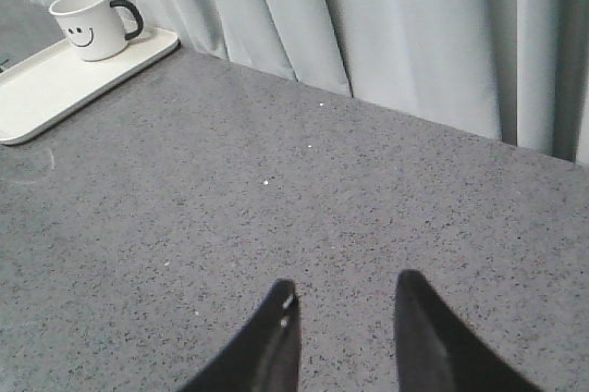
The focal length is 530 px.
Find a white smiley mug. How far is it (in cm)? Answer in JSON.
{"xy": [88, 19], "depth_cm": 79.9}
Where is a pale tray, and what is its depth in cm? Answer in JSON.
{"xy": [49, 84], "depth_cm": 81.7}
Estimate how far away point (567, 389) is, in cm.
36.2
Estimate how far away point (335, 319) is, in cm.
43.3
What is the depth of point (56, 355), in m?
0.453
